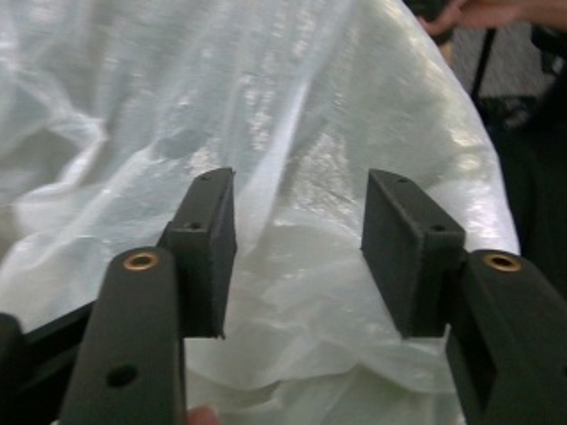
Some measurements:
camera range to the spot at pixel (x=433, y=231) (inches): 3.1
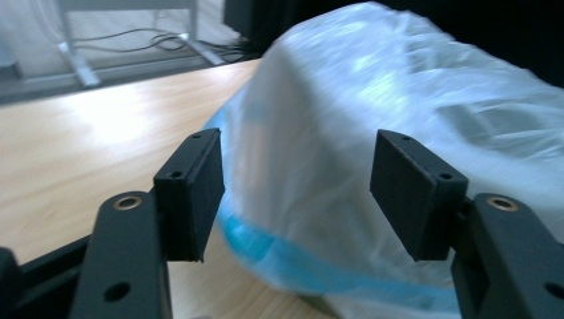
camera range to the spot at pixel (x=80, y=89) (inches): 56.5
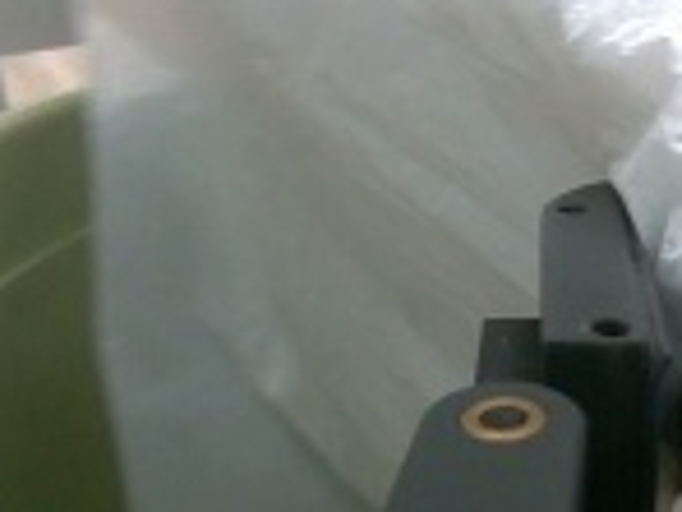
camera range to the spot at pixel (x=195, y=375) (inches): 8.6
